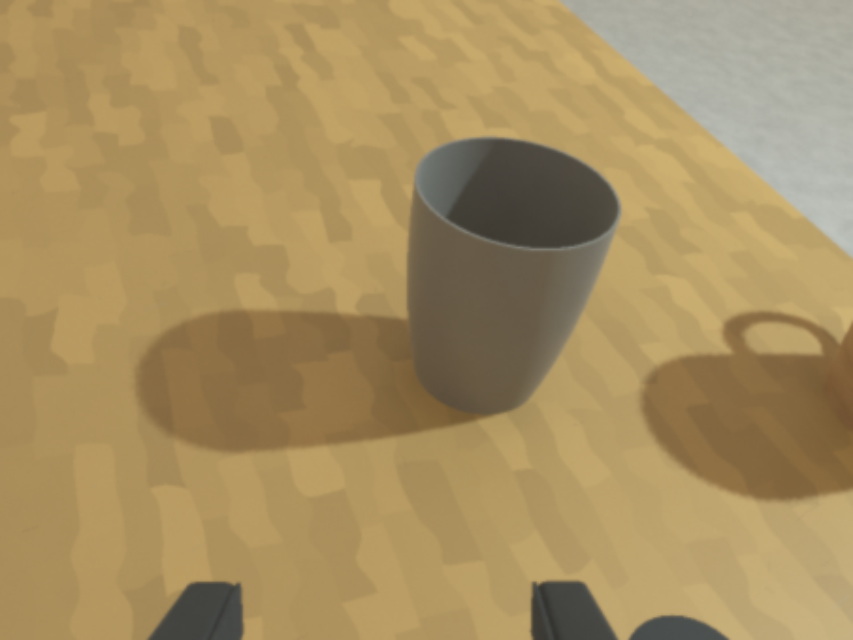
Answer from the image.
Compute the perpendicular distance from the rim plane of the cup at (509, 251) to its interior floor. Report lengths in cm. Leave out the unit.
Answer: 10.9
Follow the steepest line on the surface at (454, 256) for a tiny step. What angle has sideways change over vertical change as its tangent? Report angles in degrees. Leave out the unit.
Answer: 1
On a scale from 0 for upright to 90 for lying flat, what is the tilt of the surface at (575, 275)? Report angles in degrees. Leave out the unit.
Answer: 2
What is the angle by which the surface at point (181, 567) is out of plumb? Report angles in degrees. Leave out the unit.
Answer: 90
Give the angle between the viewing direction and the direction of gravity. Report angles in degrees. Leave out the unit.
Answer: 51
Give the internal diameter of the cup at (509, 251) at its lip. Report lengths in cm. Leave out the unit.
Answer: 9.2
